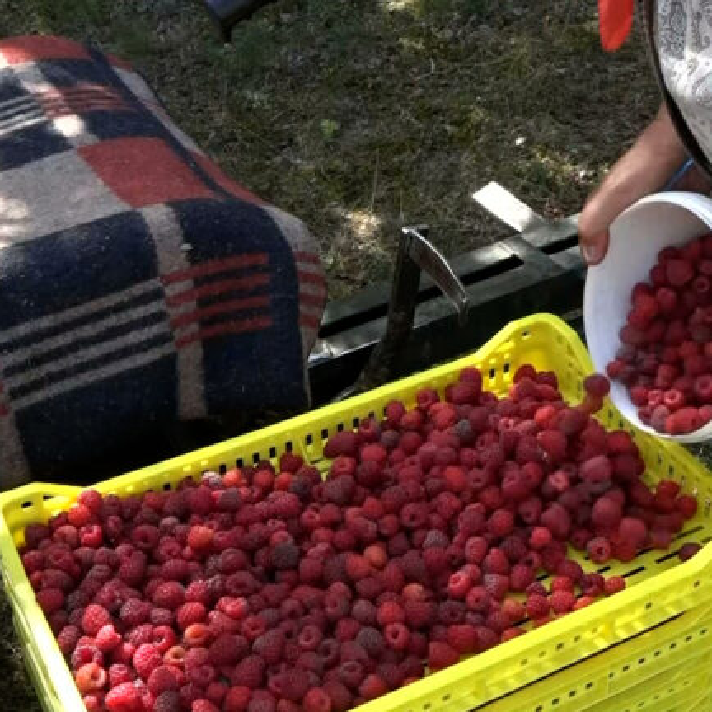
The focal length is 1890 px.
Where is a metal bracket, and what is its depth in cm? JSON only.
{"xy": [407, 302], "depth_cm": 197.2}
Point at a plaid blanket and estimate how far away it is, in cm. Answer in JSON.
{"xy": [18, 264], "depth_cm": 178.1}
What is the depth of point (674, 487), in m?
1.759
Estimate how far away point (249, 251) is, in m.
1.853
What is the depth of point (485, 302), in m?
2.089
